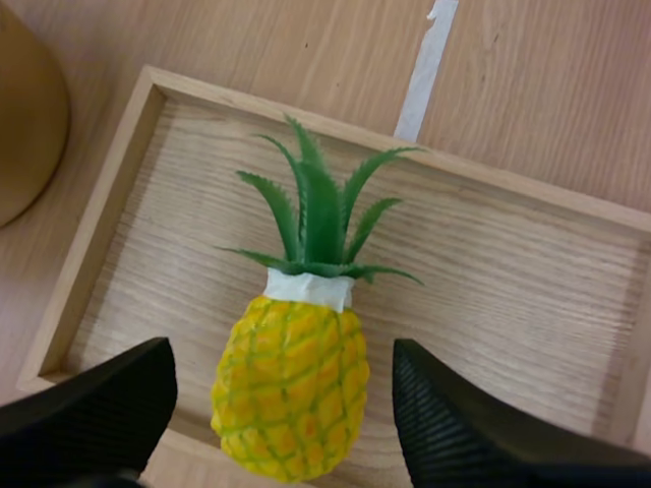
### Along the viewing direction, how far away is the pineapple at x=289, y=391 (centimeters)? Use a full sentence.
The camera sees the pineapple at x=289, y=391 at a depth of 12 centimeters.

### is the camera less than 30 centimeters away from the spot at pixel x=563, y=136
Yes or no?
Yes.

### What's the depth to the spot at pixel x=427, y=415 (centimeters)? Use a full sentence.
The spot at pixel x=427, y=415 has a depth from the camera of 9 centimeters.

